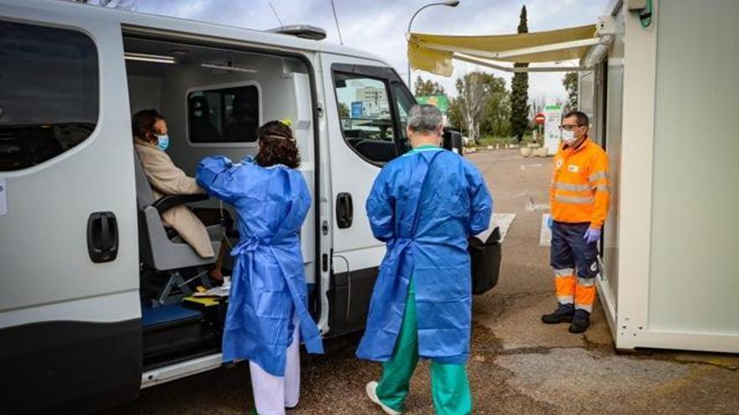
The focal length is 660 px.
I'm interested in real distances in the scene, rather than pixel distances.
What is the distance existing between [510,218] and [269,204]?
30.5ft

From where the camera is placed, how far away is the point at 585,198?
5.36 meters

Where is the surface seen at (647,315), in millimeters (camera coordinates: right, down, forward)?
(1992, 777, 4738)

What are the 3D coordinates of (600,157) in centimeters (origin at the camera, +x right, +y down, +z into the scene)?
(185, -40, 527)

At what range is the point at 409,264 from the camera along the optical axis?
3.54 metres

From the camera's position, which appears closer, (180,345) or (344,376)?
(180,345)

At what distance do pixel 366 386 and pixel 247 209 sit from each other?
145cm

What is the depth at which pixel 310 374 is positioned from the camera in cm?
466

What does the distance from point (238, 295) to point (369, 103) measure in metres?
1.83

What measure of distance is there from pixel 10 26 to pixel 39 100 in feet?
1.09

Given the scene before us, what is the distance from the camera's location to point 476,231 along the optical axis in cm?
363

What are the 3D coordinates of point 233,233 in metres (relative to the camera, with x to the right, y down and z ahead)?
(-1.01, 0.19, 4.93)

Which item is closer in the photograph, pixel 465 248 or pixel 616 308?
pixel 465 248

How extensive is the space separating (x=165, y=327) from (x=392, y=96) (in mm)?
2331

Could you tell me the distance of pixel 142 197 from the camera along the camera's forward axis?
4.06 meters

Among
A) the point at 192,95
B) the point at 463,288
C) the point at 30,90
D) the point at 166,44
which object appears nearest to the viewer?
the point at 30,90

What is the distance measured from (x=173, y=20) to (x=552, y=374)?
3.30 meters

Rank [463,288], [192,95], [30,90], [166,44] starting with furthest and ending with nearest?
[192,95] → [166,44] → [463,288] → [30,90]

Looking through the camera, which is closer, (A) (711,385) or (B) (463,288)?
(B) (463,288)

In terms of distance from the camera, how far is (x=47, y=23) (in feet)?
9.79

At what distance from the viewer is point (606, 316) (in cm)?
568

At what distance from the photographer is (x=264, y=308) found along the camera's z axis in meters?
3.59

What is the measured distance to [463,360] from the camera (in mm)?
3537
